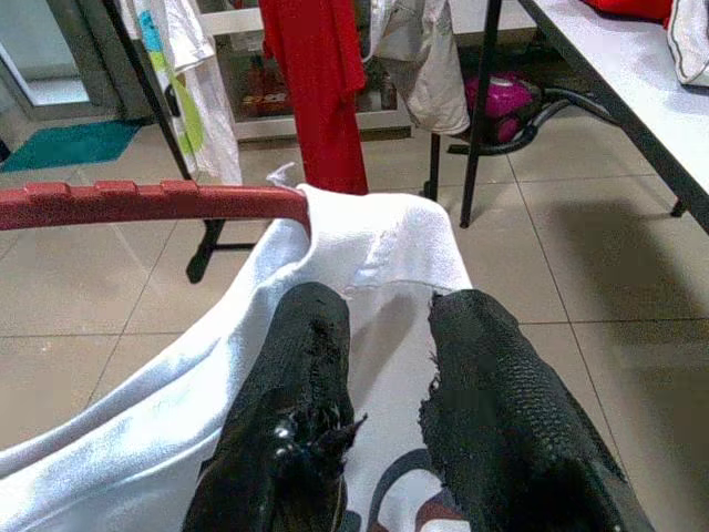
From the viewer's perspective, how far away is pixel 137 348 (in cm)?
105.6

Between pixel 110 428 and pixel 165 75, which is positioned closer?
pixel 110 428

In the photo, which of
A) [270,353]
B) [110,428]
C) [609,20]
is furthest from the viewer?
[609,20]

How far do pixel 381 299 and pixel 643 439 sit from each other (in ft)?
3.060

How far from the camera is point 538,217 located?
1.220 m

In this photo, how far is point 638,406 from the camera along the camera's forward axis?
0.858 meters

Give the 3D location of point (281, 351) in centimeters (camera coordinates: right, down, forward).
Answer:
(-1.2, 1.5, 7.1)

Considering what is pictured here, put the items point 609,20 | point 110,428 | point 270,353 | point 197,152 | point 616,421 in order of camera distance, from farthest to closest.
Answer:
point 197,152, point 616,421, point 609,20, point 110,428, point 270,353

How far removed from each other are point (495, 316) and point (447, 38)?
860mm

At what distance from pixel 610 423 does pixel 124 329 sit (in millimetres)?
1100

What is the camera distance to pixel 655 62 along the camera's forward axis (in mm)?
361

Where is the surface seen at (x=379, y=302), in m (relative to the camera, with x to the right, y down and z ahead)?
(0.007, 0.012, 0.128)

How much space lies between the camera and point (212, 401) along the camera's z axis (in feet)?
0.350

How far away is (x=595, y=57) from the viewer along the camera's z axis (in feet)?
1.252

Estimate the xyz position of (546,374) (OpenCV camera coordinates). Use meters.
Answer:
(0.028, 0.017, 0.065)

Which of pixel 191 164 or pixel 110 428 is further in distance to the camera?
pixel 191 164

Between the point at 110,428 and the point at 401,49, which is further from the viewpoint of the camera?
the point at 401,49

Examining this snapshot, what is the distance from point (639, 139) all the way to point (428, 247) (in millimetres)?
274

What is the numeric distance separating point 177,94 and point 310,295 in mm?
1104

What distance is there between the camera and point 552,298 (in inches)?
40.74

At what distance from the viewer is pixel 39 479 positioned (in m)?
0.112

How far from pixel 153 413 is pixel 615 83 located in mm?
389

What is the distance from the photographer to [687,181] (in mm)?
267
